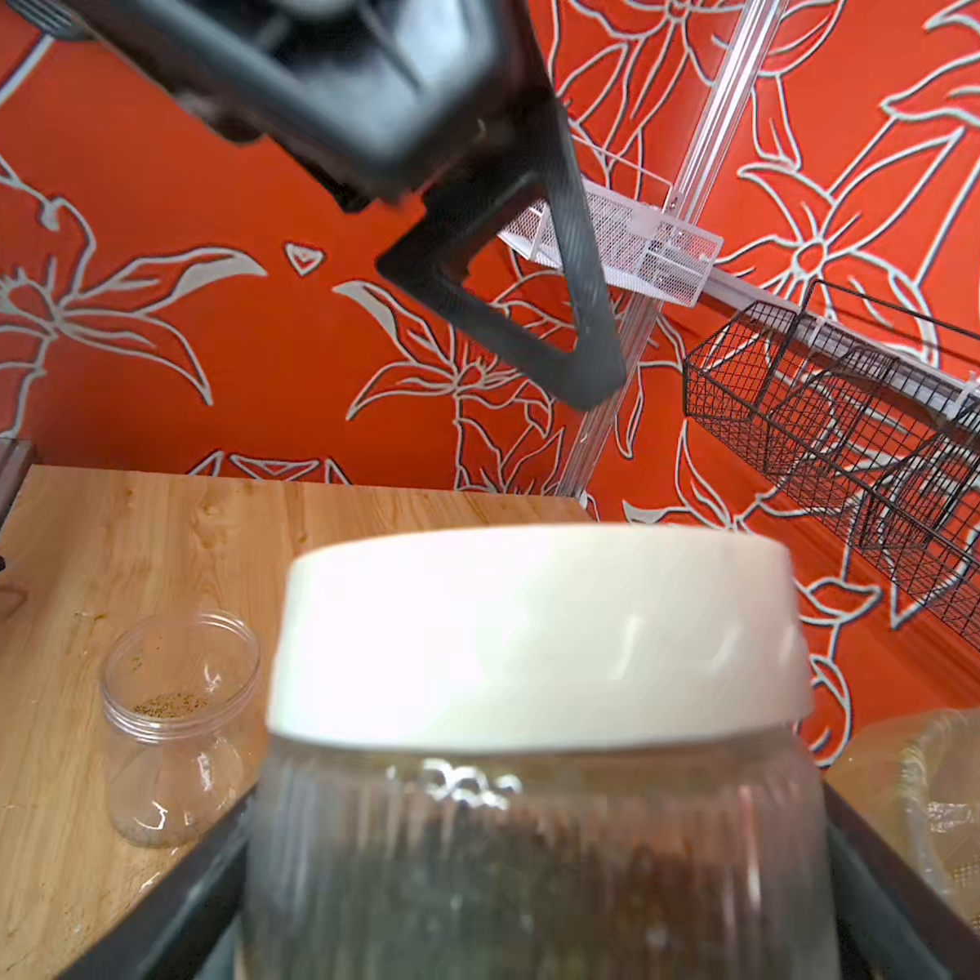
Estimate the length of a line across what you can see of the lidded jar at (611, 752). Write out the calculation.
Actual span ≈ 6.9 cm
Endpoints: (268, 752), (805, 752)
Span in the image = 805 - 268 = 537 px
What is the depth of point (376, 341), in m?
0.724
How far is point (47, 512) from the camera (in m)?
0.539
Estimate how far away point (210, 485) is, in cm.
65.5
